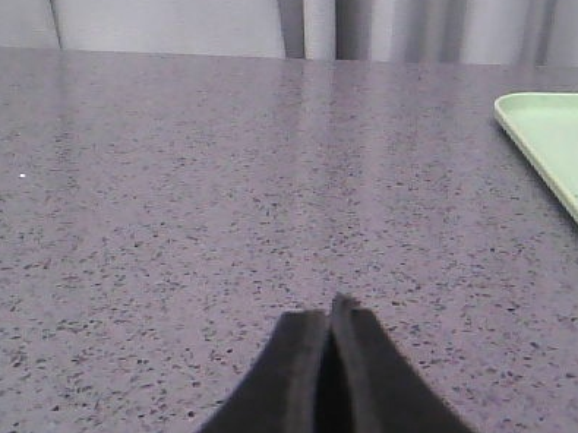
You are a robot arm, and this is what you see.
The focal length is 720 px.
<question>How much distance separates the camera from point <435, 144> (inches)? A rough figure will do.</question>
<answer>17 in</answer>
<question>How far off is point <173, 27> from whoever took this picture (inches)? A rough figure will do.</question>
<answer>24 in</answer>
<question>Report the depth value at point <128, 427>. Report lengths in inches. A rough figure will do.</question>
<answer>9 in</answer>
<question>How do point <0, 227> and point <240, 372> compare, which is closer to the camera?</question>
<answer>Point <240, 372></answer>
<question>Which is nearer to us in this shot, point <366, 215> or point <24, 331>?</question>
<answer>Point <24, 331></answer>
